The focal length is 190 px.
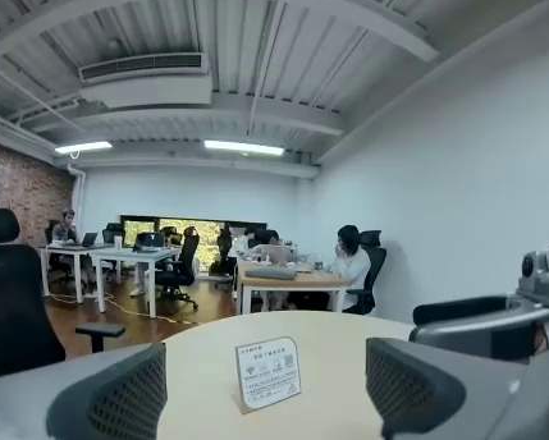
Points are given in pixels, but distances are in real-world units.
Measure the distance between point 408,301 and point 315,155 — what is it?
2.95 meters

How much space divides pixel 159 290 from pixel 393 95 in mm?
3834

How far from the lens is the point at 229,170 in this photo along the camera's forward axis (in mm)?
4030

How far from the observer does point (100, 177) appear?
11.176ft

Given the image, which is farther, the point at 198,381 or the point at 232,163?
the point at 232,163

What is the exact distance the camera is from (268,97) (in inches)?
95.08

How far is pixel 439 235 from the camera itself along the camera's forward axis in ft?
4.16

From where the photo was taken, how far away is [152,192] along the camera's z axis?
371.3 cm

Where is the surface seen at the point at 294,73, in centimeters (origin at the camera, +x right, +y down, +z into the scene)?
(24.0, -166.2, 196.3)

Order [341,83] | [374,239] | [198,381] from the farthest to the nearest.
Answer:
[341,83] > [374,239] > [198,381]

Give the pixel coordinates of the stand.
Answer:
(269, 375)

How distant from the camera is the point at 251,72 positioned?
1961 millimetres

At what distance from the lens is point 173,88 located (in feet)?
5.75

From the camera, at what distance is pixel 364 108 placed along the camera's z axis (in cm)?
213.9

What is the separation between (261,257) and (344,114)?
2309 millimetres

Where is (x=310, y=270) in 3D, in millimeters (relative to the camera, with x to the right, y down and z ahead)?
(319, 441, 1647)

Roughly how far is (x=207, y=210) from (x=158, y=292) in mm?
2005

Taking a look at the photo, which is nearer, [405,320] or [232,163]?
[405,320]
